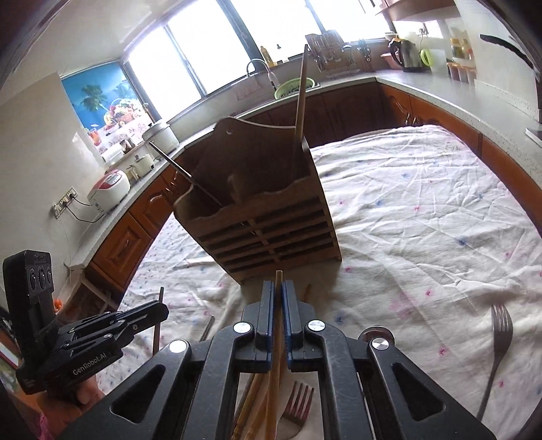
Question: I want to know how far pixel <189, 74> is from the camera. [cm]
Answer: 154.6 centimetres

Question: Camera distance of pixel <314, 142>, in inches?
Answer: 49.5 inches

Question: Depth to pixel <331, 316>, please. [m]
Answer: 0.193 metres

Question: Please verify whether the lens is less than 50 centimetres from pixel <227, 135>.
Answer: Yes

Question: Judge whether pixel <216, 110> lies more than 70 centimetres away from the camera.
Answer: Yes

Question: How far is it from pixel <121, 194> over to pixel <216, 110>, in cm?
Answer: 119.2 centimetres

